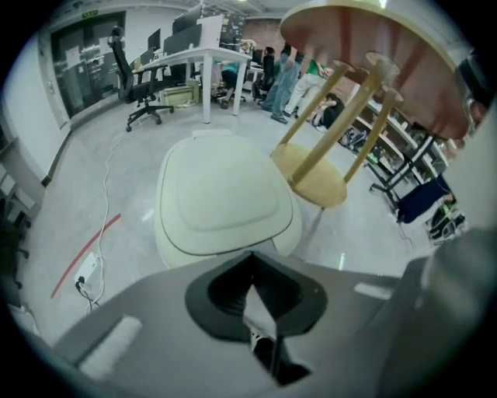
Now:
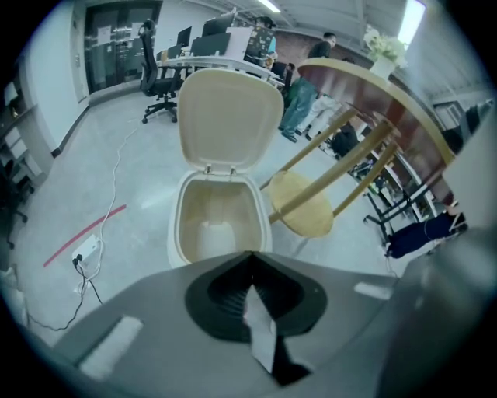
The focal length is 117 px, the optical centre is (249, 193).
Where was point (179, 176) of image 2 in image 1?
[171, 173]
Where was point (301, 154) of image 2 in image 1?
[299, 121]
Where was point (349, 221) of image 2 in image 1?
[356, 193]
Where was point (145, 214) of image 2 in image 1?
[142, 220]
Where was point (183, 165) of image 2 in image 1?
[174, 162]
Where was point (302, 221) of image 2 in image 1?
[316, 190]
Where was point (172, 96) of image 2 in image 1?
[152, 98]
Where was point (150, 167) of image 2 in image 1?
[140, 171]
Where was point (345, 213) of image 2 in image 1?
[351, 184]
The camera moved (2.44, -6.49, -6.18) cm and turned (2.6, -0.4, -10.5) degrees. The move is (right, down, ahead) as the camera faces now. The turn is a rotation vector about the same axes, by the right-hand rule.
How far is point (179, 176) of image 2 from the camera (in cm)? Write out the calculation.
Same point in image 1: (171, 173)
Lens distortion: too large to triangulate
Depth by eye ≈ 73.0 cm
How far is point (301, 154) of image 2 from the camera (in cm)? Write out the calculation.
Same point in image 1: (299, 121)
Lens distortion: too large to triangulate
Depth by eye ≈ 51.8 cm
